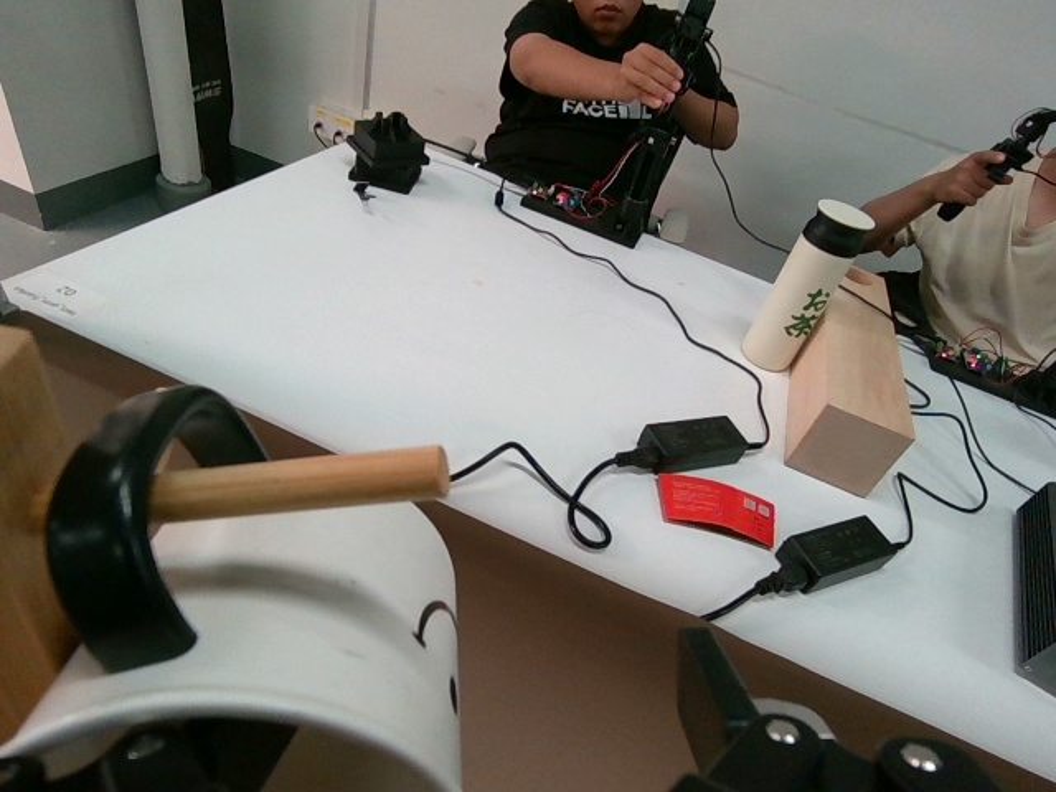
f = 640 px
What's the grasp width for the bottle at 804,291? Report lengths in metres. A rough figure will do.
about 0.06 metres

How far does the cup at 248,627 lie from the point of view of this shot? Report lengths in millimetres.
about 120 millimetres

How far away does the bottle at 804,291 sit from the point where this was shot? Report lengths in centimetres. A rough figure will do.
about 77 centimetres

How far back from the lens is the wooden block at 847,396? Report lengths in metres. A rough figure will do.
about 0.66 metres

